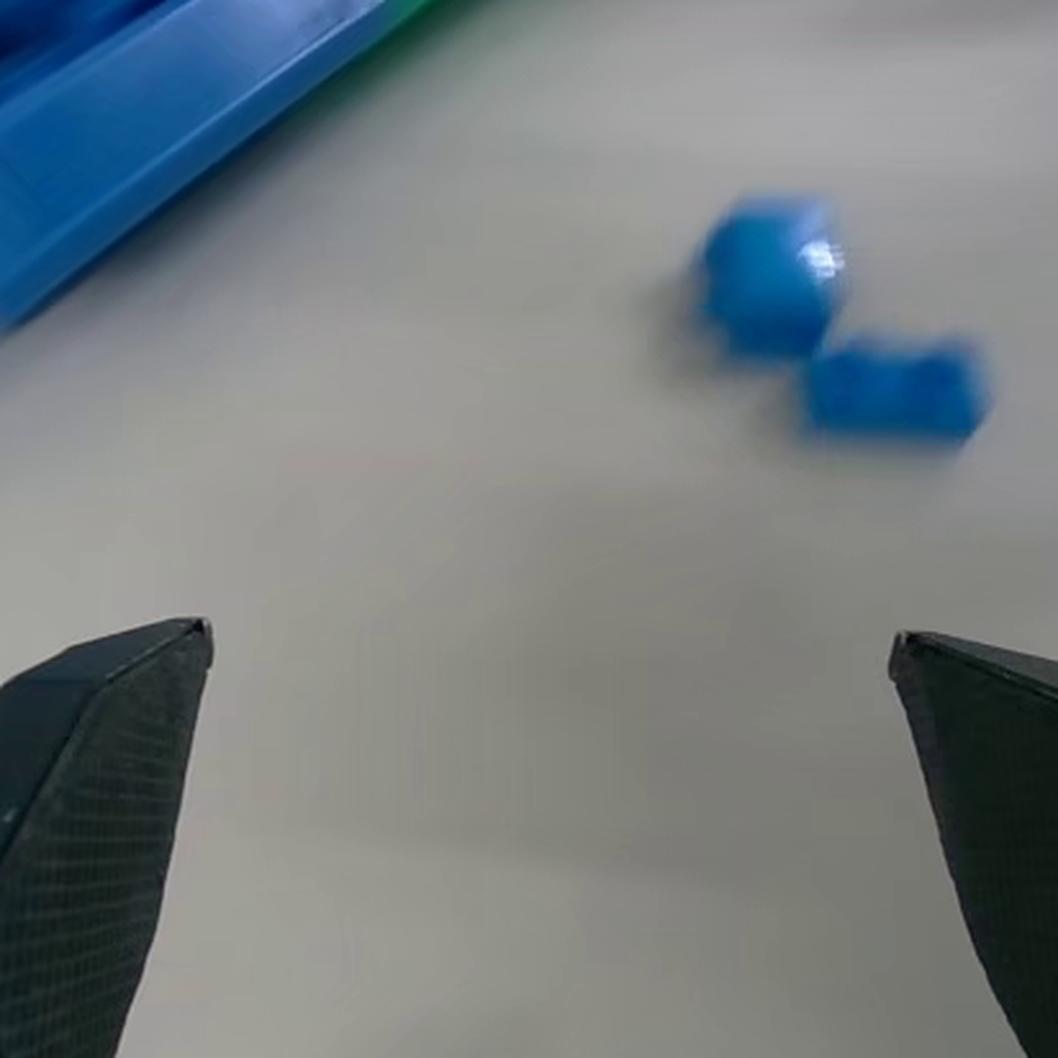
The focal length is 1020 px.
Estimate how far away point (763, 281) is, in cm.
20.0
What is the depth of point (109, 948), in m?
0.073
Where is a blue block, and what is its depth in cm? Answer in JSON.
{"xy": [869, 386], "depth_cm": 18.4}
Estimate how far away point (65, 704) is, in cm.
7.2
